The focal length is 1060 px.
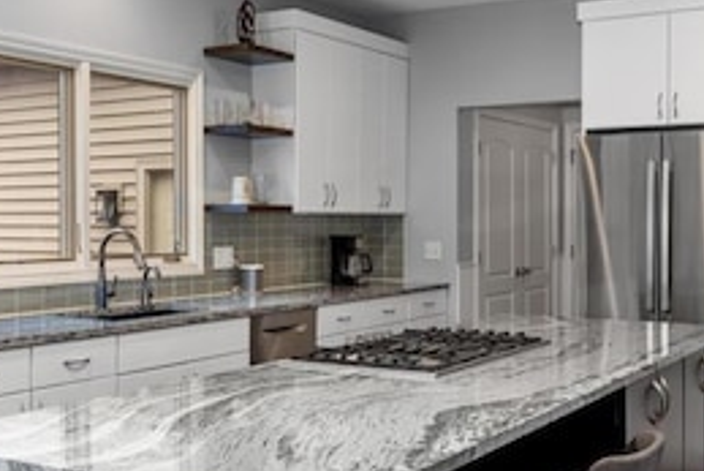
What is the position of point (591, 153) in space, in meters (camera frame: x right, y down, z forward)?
(1.29, -0.44, 5.80)

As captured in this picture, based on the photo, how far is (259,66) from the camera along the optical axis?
19.4 feet

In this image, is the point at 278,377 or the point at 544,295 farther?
the point at 544,295

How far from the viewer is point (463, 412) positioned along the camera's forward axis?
242 centimetres

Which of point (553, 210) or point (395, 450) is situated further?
point (553, 210)

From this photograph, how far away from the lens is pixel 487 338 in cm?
363

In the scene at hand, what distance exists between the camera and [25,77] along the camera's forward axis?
191 inches

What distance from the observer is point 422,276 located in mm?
6899

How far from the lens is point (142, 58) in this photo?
5129 mm

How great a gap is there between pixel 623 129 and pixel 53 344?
10.9 feet

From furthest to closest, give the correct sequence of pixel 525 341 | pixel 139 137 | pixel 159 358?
pixel 139 137 → pixel 159 358 → pixel 525 341

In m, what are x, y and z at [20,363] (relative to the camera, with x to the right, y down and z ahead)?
(-1.17, 0.45, 3.71)

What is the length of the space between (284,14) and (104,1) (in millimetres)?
1191

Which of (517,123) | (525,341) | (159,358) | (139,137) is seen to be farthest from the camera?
(517,123)

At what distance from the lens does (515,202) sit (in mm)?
7329

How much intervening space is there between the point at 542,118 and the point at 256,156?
262cm

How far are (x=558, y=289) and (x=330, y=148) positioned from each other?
252cm

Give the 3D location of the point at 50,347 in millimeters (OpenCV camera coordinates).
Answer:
(-1102, 405, 3835)

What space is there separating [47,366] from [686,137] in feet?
11.2

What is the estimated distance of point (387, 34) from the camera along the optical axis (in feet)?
23.3

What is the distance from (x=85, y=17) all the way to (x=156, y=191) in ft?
3.47

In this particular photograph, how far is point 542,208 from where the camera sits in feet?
25.3

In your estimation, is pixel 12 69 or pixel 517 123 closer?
pixel 12 69
